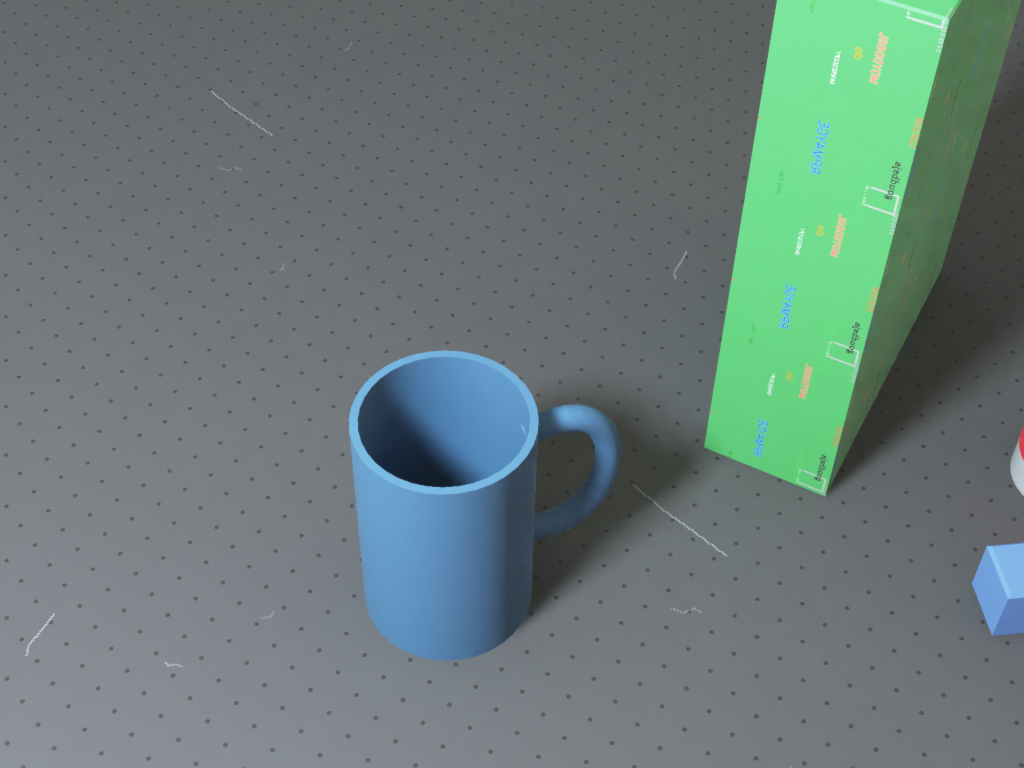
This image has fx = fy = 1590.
Query: Of the mug at (465,536) and the point at (534,122), which has the smaller depth?
Result: Looks like the mug at (465,536).
Query: Say which is more distant from the camera: the point at (693,7) or the point at (755,144).
Result: I'd go with the point at (693,7).
Query: how far is it the point at (128,346) to the mug at (465,536)
Result: About 23.6 cm.
Query: For this image, determine the depth of the point at (128,346).
Result: The point at (128,346) sits about 71.1 cm away.
